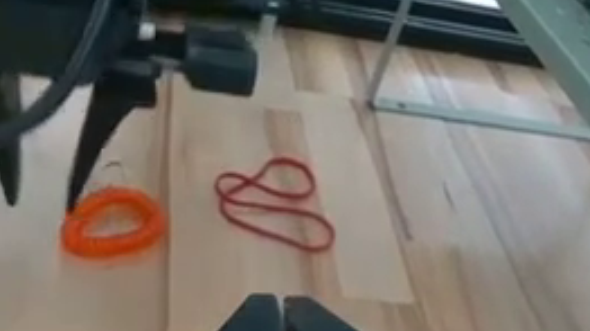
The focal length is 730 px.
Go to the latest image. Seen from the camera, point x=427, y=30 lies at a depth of 66.2 centimeters.
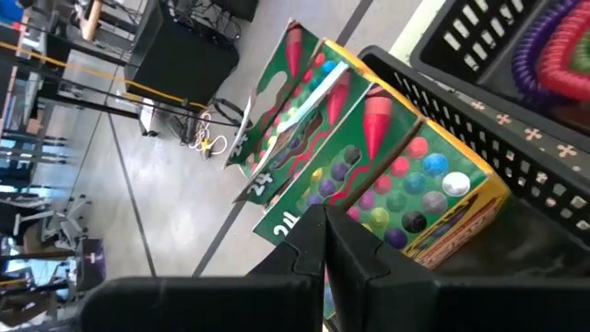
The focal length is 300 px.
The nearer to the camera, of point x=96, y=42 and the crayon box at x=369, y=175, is the crayon box at x=369, y=175.
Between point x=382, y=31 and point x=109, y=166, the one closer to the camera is point x=382, y=31.
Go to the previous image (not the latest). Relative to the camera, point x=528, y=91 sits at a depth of 64.9 centimeters.
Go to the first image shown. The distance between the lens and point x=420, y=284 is 41.5 centimeters.
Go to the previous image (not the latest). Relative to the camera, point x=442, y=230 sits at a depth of 46.0 centimeters.
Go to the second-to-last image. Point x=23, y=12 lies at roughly 25.1 centimeters from the camera.
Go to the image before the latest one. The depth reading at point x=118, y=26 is 28.3 centimeters.
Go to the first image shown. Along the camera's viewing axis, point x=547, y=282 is 44.6 centimeters out.
